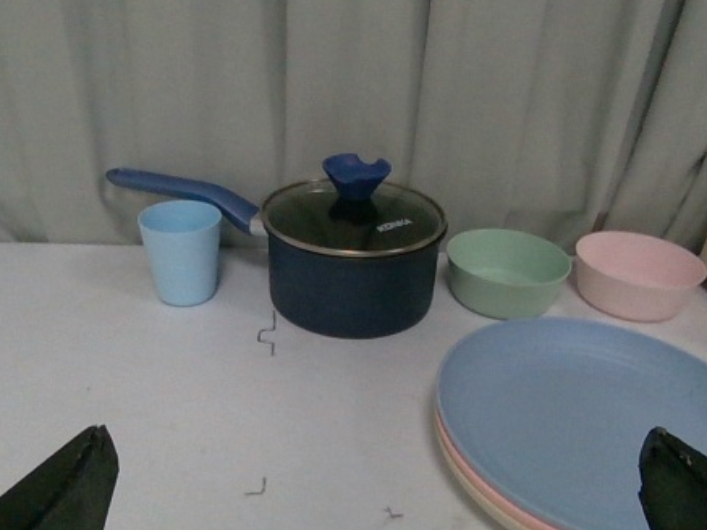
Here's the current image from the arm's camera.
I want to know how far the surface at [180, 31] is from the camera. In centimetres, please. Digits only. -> 58.4
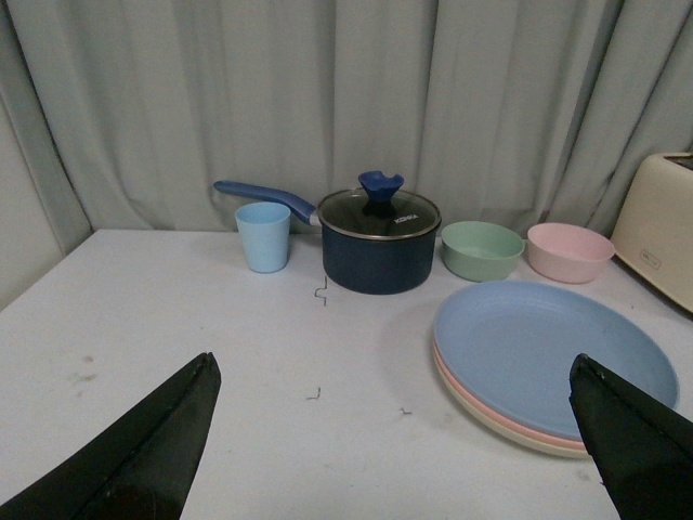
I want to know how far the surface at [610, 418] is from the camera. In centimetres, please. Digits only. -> 8.6
